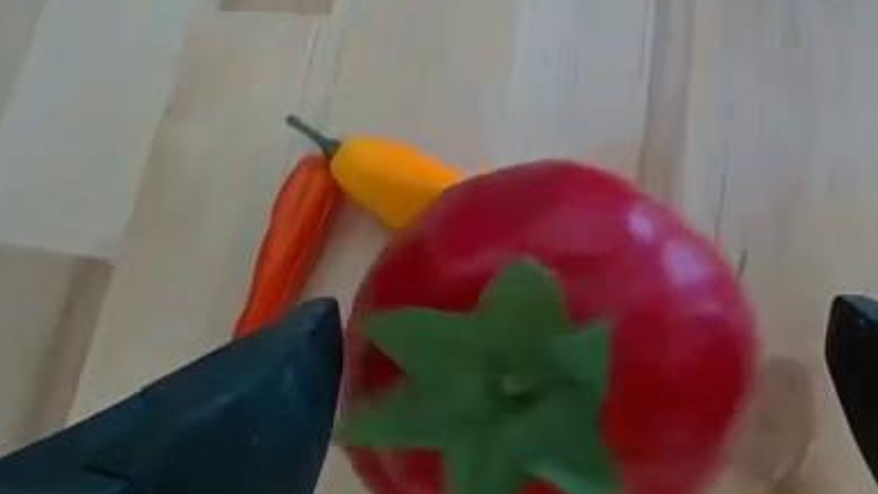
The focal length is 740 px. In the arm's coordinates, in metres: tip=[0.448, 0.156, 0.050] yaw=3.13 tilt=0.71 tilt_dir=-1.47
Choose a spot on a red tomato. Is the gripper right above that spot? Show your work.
Red tomato: pixel (563, 214)
Where the gripper would land: (599, 330)
Gap right in the image ≈ -0.004 m
Gap up in the image ≈ 0.013 m
Image right, in the arm's axes = (cos(yaw), sin(yaw)) = (cos(3.13), sin(3.13)) = (-1.000, 0.012)
Image up, in the arm's axes = (-sin(yaw), cos(yaw)) = (-0.012, -1.000)
Move = gap right · image right + gap up · image up = -0.004 · (-1.000, 0.012) + 0.013 · (-0.012, -1.000) = (0.004, -0.013) m
New position = tip + move = (0.448, 0.156) + (0.004, -0.013) = (0.452, 0.143) m
Distance to move = √(0.004² + (-0.013)²) = 0.014 m
Lined up (within 0.02 m)? 0.014 < 0.02, so yes
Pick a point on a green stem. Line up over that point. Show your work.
Green stem: pixel (300, 125)
Where the gripper would land: (599, 330)
Gap right in the image ≈ -0.072 m
Gap up in the image ≈ 0.059 m
Image right, in the arm's axes = (cos(yaw), sin(yaw)) = (cos(3.13), sin(3.13)) = (-1.000, 0.012)
Image up, in the arm's axes = (-sin(yaw), cos(yaw)) = (-0.012, -1.000)
Move = gap right · image right + gap up · image up = -0.072 · (-1.000, 0.012) + 0.059 · (-0.012, -1.000) = (0.071, -0.060) m
New position = tip + move = (0.448, 0.156) + (0.071, -0.060) = (0.519, 0.096) m
Distance to move = √(0.071² + (-0.060)²) = 0.093 m
Lined up already (within 0.02 m)? 0.093 ≥ 0.02, so no
